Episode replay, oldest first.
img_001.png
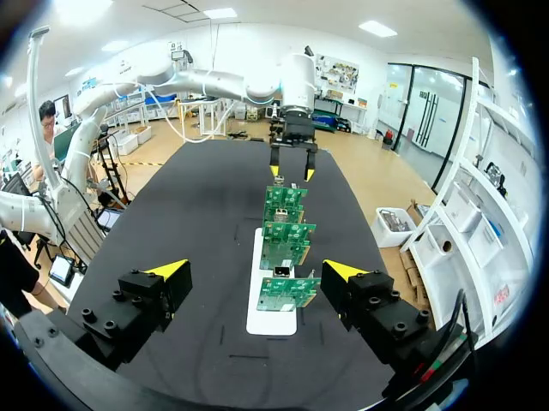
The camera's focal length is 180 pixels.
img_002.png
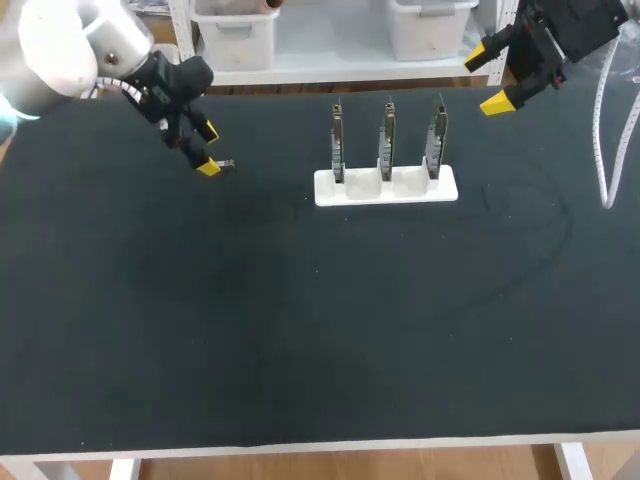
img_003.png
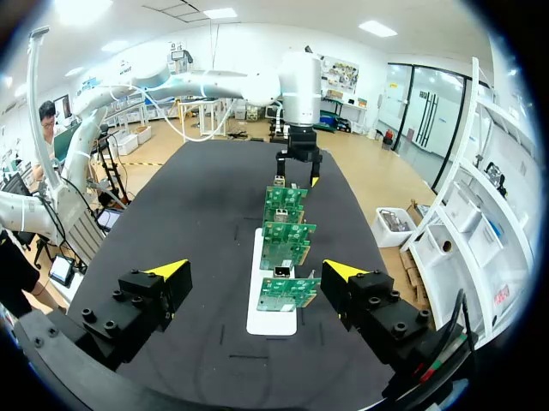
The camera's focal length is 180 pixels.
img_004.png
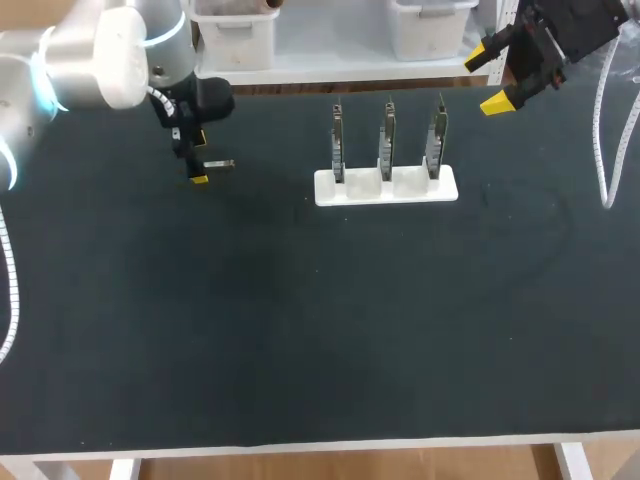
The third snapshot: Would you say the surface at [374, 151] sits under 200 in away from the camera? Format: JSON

{"value": true}

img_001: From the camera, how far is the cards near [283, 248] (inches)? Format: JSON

{"value_in": 10.1}

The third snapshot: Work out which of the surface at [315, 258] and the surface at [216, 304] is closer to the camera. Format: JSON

{"value": "surface at [216, 304]"}

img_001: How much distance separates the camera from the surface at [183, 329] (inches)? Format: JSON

{"value_in": 8.4}

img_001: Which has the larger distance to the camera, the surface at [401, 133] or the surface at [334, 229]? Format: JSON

{"value": "surface at [401, 133]"}

